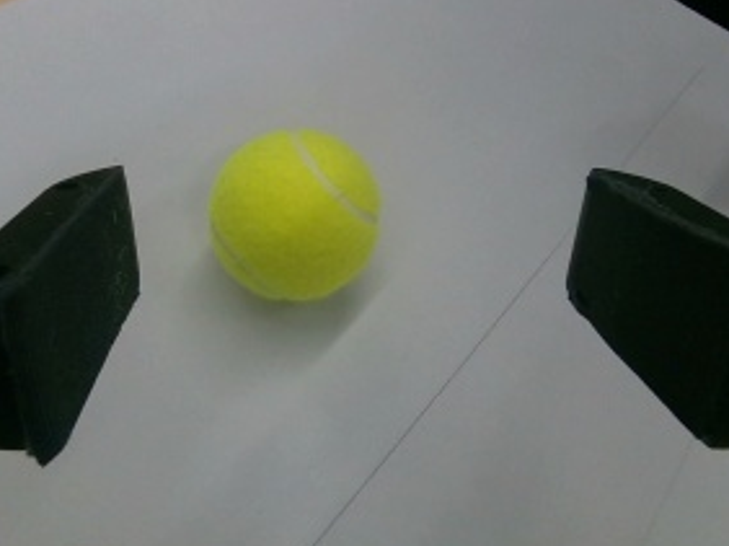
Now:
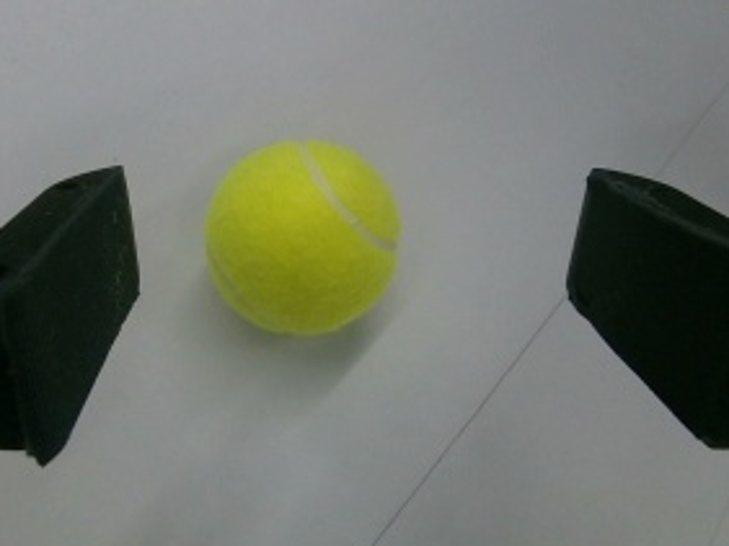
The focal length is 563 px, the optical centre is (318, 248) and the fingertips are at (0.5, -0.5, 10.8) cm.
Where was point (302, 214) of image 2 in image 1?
[292, 187]
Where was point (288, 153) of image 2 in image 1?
[280, 138]
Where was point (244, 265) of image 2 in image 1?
[243, 234]
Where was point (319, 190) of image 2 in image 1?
[307, 167]
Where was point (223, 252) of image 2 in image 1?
[225, 224]
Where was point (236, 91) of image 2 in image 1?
[234, 96]
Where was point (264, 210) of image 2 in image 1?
[260, 185]
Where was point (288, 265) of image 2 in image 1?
[281, 231]
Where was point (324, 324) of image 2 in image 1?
[315, 289]
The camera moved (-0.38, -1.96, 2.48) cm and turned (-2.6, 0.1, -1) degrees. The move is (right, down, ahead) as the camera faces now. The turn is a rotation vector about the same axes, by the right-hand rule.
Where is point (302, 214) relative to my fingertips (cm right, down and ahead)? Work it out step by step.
In image 1: (292, 187)
Lens distortion: small
With the camera's turn undone = (292, 187) rotated by (2.6, -0.1, 1) degrees = (292, 161)
Parallax in y = 161 - 214 = -53 px
Pixels from centre = 161 - 248 = -87 px
Depth = (focal length * move down - pixels from centre * move ahead) / parallax = (563 * (-1.96) - (-87) * 2.48) / (-53) = (-1103.48 - (-215.76)) / (-53) = -887.72 / (-53) = 16.7 cm
Right of the camera = (x - centre x) * depth / focal length = (302 - 318) * 16.7 / 563 = -0.5 cm
Down from the camera = (y - centre y) * depth / focal length = (214 - 248) * 16.7 / 563 = -1.0 cm
From the fingertips = (right, down, depth) - fingertips = (-0.5, -1.0, 16.7) - (0.5, -0.5, 10.8) = (-1.0, -0.5, 5.9) cm
Between the fingers? no
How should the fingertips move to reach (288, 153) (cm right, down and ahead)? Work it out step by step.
In image 1: (280, 138)
Lens distortion: small
With the camera's turn undone = (280, 138) rotated by (2.6, -0.1, 1) degrees = (281, 111)
Parallax in y = 111 - 153 = -42 px
Pixels from centre = 111 - 248 = -137 px
Depth = (focal length * move down - pixels from centre * move ahead) / parallax = (563 * (-1.96) - (-137) * 2.48) / (-42) = (-1103.48 - (-339.76)) / (-42) = -763.72 / (-42) = 18.2 cm
Right of the camera = (x - centre x) * depth / focal length = (288 - 318) * 18.2 / 563 = -1.0 cm
Down from the camera = (y - centre y) * depth / focal length = (153 - 248) * 18.2 / 563 = -3.1 cm
From the fingertips = (right, down, depth) - fingertips = (-1.0, -3.1, 18.2) - (0.5, -0.5, 10.8) = (-1.5, -2.6, 7.4) cm
Between the fingers? no
